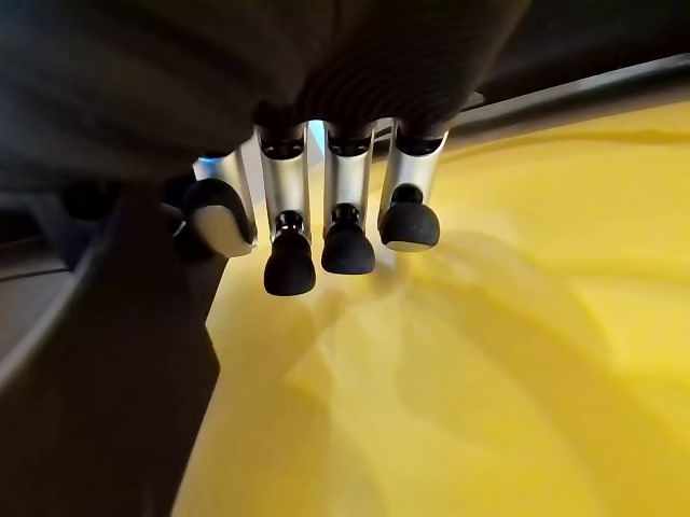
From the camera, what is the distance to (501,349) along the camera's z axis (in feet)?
0.454

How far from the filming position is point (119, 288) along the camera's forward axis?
6.1cm

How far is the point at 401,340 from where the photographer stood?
0.157m

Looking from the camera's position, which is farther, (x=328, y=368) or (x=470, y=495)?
(x=328, y=368)

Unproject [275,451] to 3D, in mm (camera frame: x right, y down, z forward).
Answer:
(-24, 79, 153)

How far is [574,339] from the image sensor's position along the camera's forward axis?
0.130 meters

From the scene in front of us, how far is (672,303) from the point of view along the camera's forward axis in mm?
124

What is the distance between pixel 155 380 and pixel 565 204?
0.179 m

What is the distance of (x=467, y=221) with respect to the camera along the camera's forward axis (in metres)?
0.175

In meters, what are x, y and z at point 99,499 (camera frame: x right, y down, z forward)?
(-0.041, 0.040, 0.060)

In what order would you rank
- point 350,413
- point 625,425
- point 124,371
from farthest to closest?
1. point 350,413
2. point 625,425
3. point 124,371

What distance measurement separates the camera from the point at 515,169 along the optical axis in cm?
17.9

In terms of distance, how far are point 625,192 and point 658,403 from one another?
91mm

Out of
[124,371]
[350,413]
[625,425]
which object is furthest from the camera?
[350,413]

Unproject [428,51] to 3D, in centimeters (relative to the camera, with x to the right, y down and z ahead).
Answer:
(1.8, -4.0, 6.1)

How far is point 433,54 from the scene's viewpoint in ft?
0.204

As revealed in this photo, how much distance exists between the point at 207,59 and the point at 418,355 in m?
0.134

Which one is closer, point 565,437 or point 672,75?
point 565,437

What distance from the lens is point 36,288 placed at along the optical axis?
70 millimetres

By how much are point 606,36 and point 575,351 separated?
0.507 ft

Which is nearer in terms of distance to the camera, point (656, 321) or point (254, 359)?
point (656, 321)

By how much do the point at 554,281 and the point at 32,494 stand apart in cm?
17.1

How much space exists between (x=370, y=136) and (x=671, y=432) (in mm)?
134
